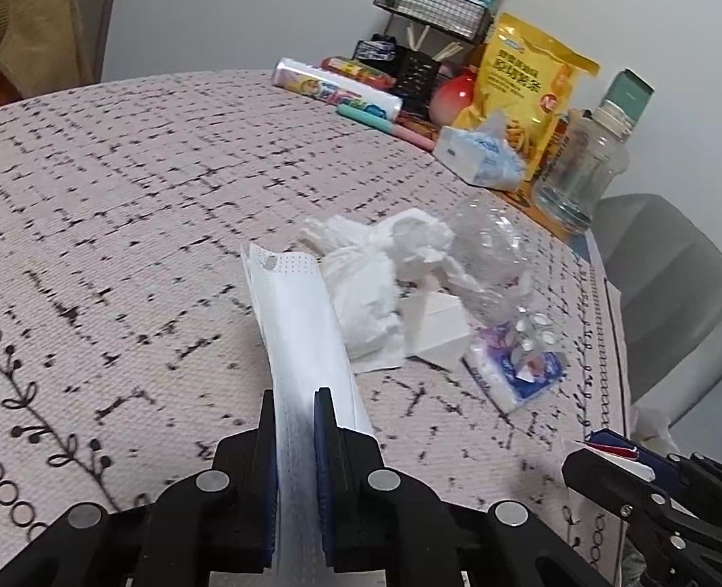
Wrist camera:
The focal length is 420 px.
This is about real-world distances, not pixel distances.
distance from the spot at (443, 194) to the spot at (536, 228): 17 cm
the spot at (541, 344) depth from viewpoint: 25 cm
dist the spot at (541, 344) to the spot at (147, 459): 23 cm
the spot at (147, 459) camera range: 14 cm
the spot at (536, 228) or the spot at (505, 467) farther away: the spot at (536, 228)
